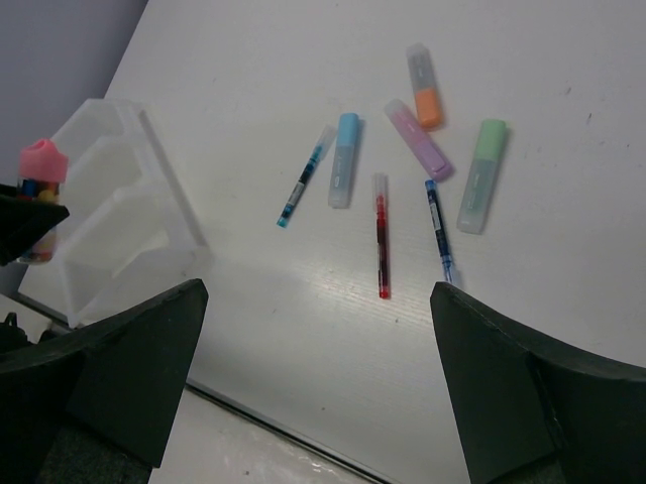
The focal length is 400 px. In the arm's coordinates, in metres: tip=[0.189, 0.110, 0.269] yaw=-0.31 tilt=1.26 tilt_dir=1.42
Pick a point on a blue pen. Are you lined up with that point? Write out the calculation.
Blue pen: at (436, 216)
Where the gripper would land if lowered vertically: (451, 347)
Offset right in the picture ≈ -0.001 m
Offset up in the picture ≈ 0.126 m
Picture right, in the arm's axes = (cos(yaw), sin(yaw)) = (cos(-0.31), sin(-0.31)) = (0.952, -0.305)
Picture up, in the arm's axes = (-sin(yaw), cos(yaw)) = (0.305, 0.952)
Move = offset right · picture right + offset up · picture up = -0.001 · (0.952, -0.305) + 0.126 · (0.305, 0.952) = (0.037, 0.120) m
Target = tip + move = (0.189, 0.110) + (0.037, 0.120) = (0.226, 0.230) m
Length of the move = √(0.037² + 0.120²) = 0.126 m
Lined up (within 0.02 m)? 0.126 ≥ 0.02, so no
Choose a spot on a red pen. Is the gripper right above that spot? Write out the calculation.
Red pen: at (383, 235)
Where the gripper would land if lowered vertically: (451, 347)
Offset right in the picture ≈ -0.059 m
Offset up in the picture ≈ 0.116 m
Picture right, in the arm's axes = (cos(yaw), sin(yaw)) = (cos(-0.31), sin(-0.31)) = (0.952, -0.305)
Picture up, in the arm's axes = (-sin(yaw), cos(yaw)) = (0.305, 0.952)
Move = offset right · picture right + offset up · picture up = -0.059 · (0.952, -0.305) + 0.116 · (0.305, 0.952) = (-0.021, 0.128) m
Target = tip + move = (0.189, 0.110) + (-0.021, 0.128) = (0.168, 0.238) m
Length of the move = √((-0.021)² + 0.128²) = 0.130 m
Lined up (within 0.02 m)? 0.130 ≥ 0.02, so no
